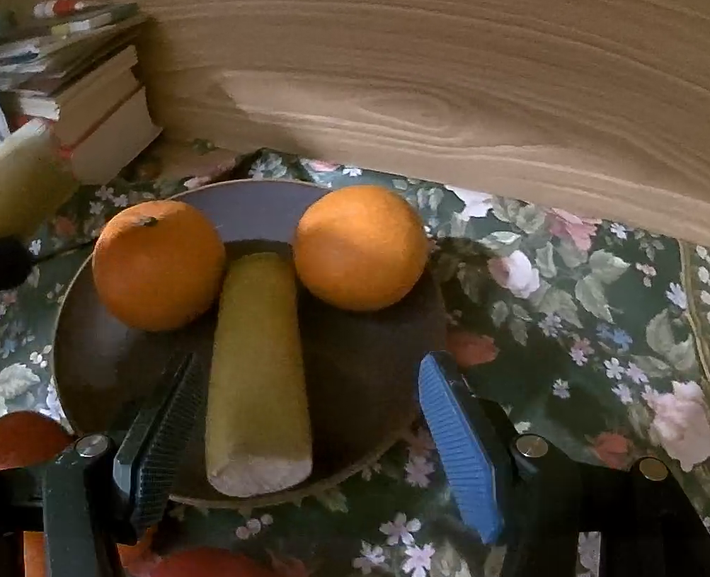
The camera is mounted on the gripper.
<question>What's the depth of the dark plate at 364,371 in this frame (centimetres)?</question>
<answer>Around 19.4 centimetres.</answer>
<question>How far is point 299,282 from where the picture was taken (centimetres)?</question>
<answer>That's 22.8 centimetres.</answer>
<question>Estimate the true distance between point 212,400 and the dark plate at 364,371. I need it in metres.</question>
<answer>It's about 0.072 metres.</answer>
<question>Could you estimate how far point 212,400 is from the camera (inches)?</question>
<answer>Around 5.8 inches.</answer>
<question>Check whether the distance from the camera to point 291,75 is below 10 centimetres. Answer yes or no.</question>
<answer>no</answer>
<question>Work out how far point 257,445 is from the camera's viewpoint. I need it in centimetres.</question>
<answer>Roughly 12.9 centimetres.</answer>
